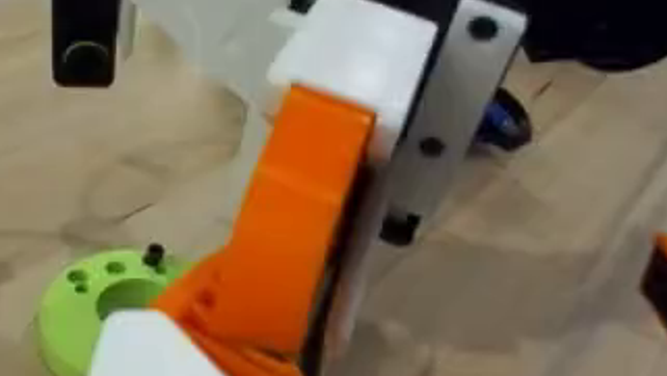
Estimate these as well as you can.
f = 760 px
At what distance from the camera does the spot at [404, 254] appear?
45.8 centimetres
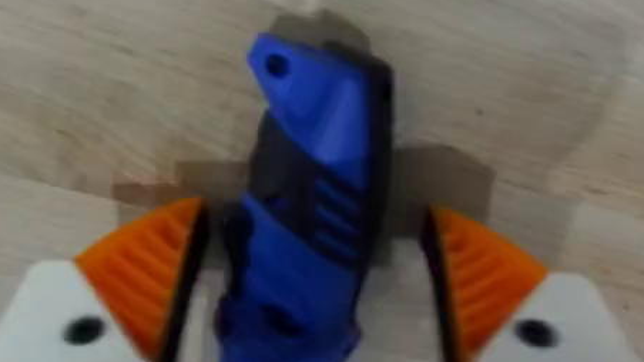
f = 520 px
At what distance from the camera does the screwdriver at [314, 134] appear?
17.8 centimetres
